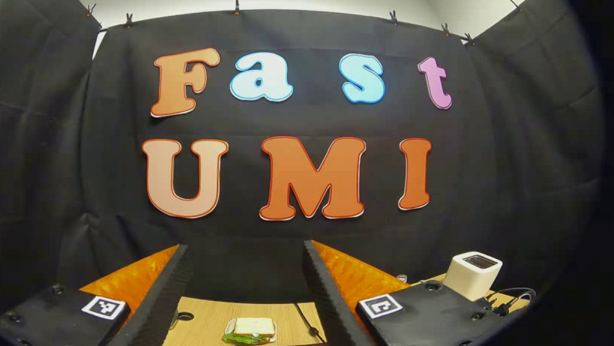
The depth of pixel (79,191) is 57.4 cm.
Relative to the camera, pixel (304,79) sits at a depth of 81.9 cm.
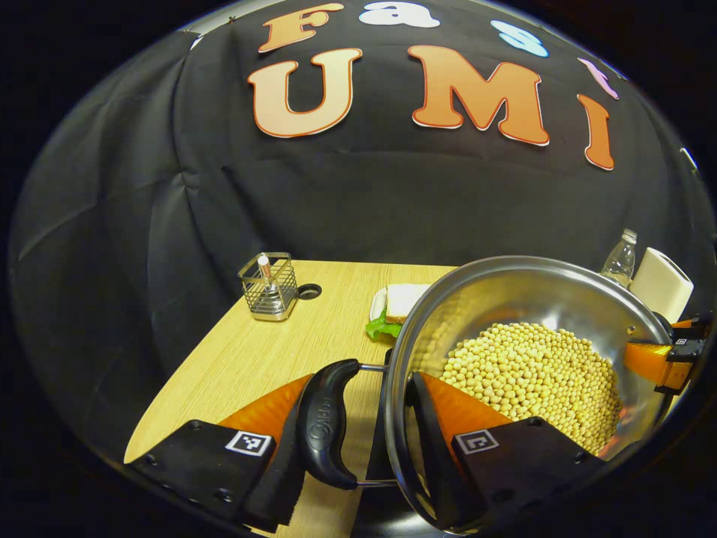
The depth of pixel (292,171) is 55.5 cm.
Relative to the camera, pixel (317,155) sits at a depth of 52.6 cm.
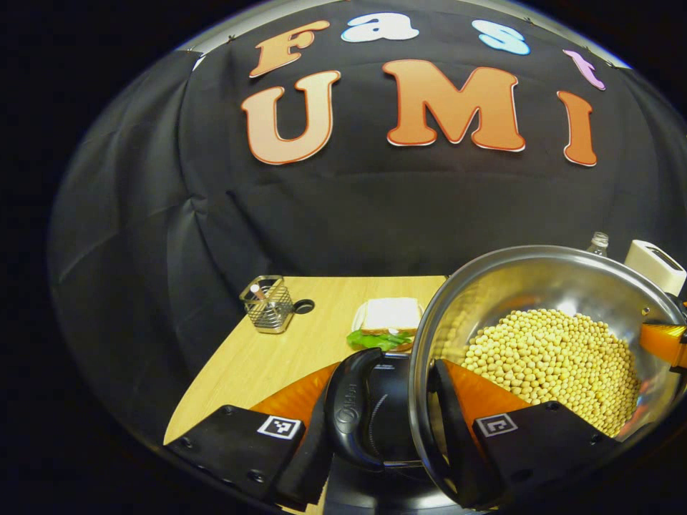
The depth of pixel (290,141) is 53.3 cm.
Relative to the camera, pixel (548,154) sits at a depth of 35.7 cm.
